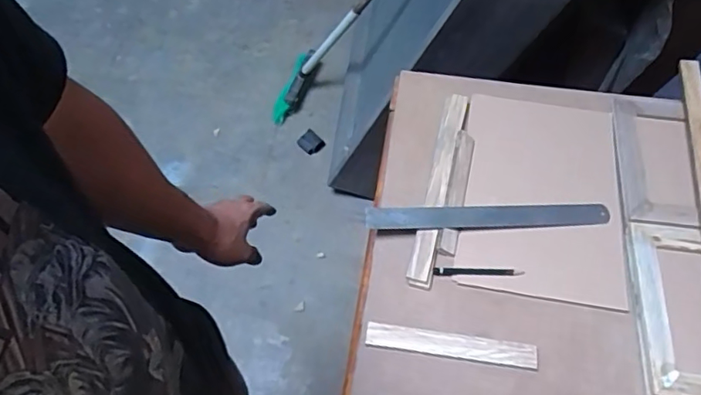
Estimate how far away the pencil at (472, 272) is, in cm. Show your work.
Opposite edges: (433, 271), (521, 272)
Real span across the view ≈ 11.1 cm
Span in pixels = sqrt((521 - 433)^2 + (272 - 271)^2) = 88 px
Focal length ≈ 550 px
Distance = focal length * real span / span in pixels = 550 * 11.1 / 88 = 69.4 cm
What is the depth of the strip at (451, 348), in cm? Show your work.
Opposite edges: (365, 333), (538, 358)
Real span across the view ≈ 20.4 cm
Span in pixels = sqrt((538 - 365)^2 + (358 - 333)^2) = 175 px
Distance = focal length * real span / span in pixels = 550 * 20.4 / 175 = 64.1 cm
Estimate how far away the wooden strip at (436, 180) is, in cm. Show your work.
Opposite edges: (457, 94), (417, 287)
Real span across the view ≈ 27.1 cm
Span in pixels = sqrt((457 - 417)^2 + (287 - 94)^2) = 197 px
Distance = focal length * real span / span in pixels = 550 * 27.1 / 197 = 75.7 cm
